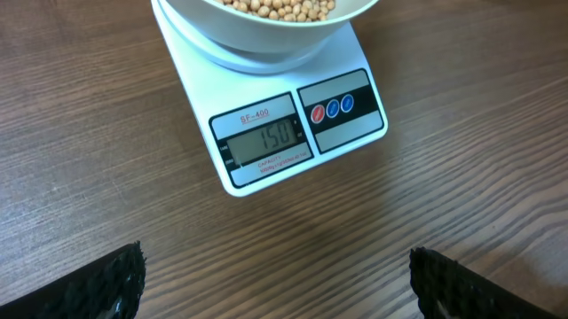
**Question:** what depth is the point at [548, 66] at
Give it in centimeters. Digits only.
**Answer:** 34.1

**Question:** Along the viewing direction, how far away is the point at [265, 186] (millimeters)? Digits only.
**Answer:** 217

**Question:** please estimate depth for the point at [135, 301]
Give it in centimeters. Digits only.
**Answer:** 9.1

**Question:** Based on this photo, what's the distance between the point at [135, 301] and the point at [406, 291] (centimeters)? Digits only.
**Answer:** 23.0

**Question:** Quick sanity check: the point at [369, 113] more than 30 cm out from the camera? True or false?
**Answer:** false

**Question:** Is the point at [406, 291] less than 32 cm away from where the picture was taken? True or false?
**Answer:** true

